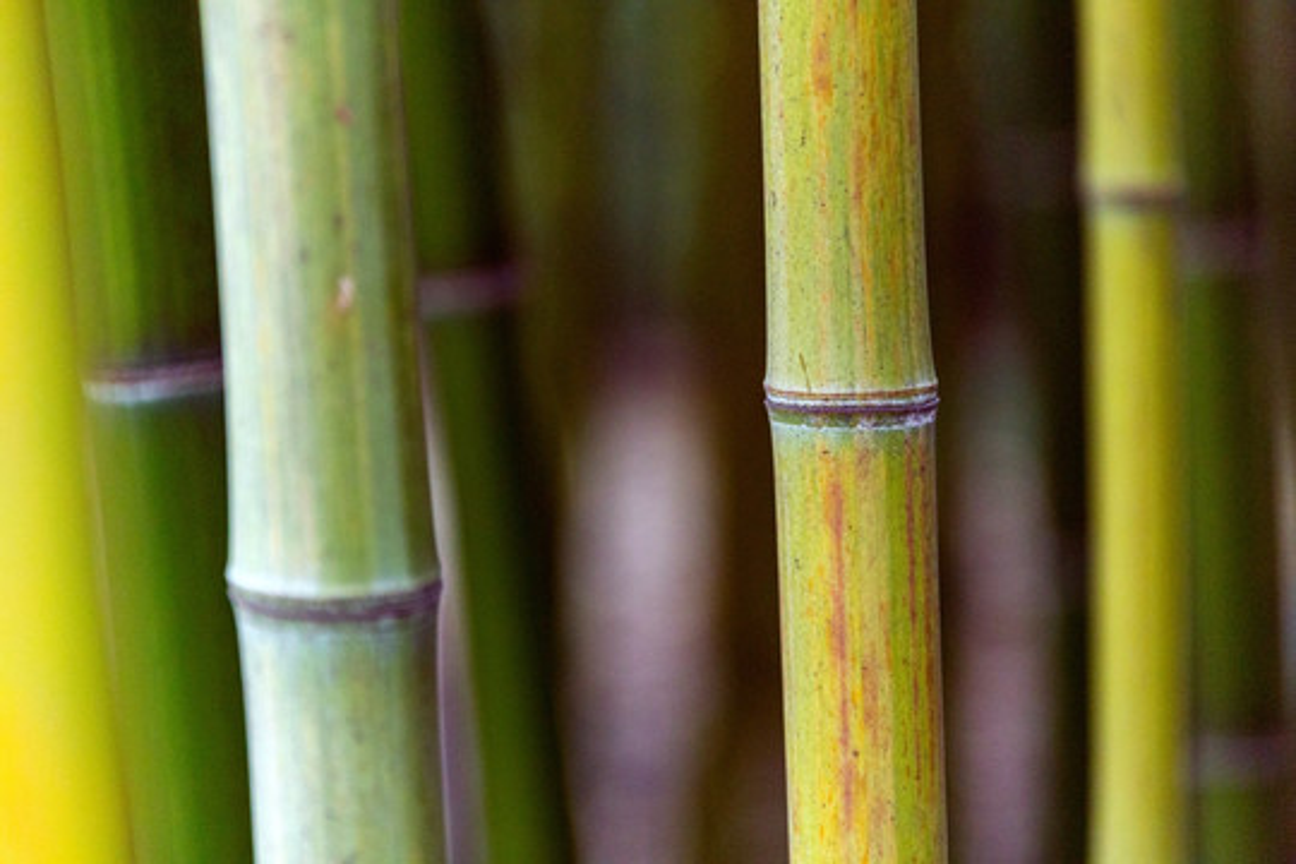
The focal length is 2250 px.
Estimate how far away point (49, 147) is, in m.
0.49
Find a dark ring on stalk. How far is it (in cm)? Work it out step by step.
Position in the image: (342, 606)
Edge pixels: (234, 606), (440, 601)
Size in pixels = sqrt((440 - 234)^2 + (606 - 601)^2) = 206 px
Physical size: about 4.0 cm
Distance from the camera = focal length * physical size / size in pixels = 2250 * 4.0 / 206 = 43.7 cm
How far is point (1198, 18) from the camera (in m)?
0.57
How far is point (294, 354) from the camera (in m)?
0.43
